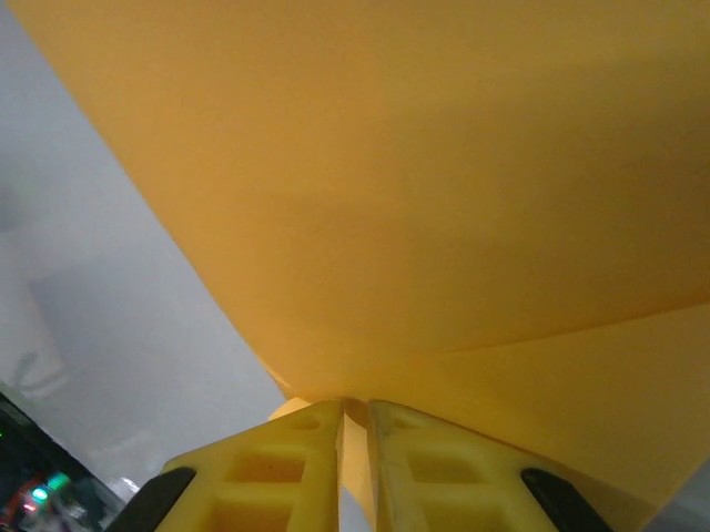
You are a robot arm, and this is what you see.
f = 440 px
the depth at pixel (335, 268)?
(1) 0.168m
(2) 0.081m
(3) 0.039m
2
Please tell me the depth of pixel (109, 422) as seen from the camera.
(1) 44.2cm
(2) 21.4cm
2
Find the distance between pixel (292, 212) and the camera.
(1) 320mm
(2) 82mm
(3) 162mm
2
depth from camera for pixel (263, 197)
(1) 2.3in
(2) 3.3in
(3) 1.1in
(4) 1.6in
2
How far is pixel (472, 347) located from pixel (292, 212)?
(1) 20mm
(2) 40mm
2
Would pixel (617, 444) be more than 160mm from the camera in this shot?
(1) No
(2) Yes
1
